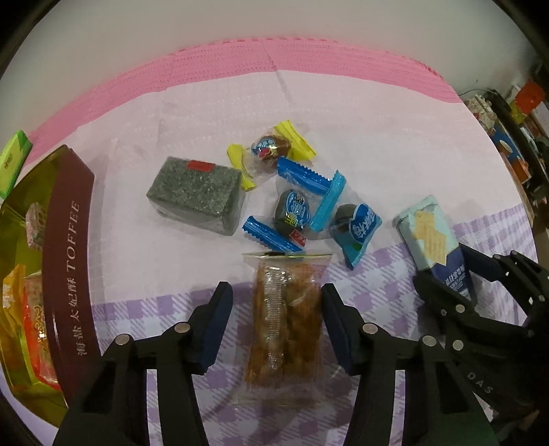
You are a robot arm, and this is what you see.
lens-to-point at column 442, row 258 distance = 12.1 cm
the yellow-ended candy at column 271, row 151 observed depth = 13.8 cm
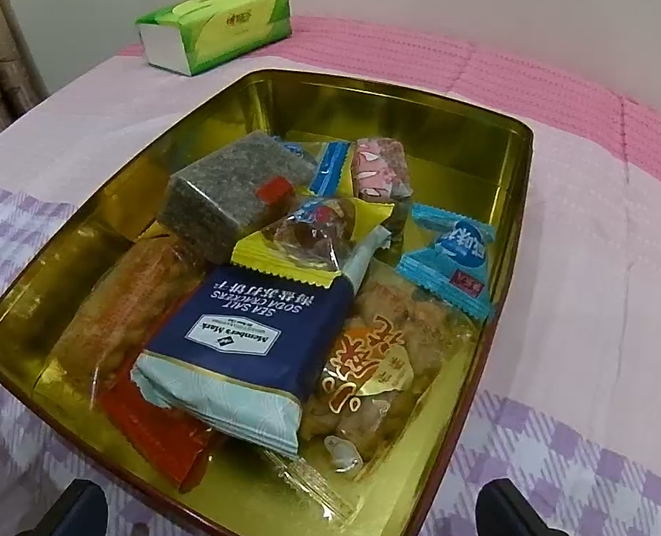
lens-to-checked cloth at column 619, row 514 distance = 12.7 cm
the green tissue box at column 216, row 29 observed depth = 37.5 cm
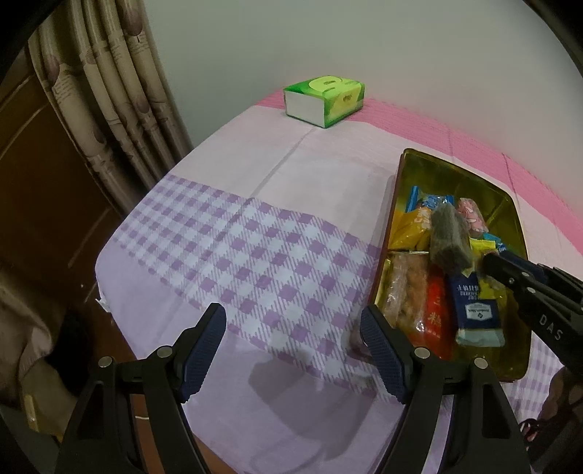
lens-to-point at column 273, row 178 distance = 27.6 cm
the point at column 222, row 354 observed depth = 16.9 cm
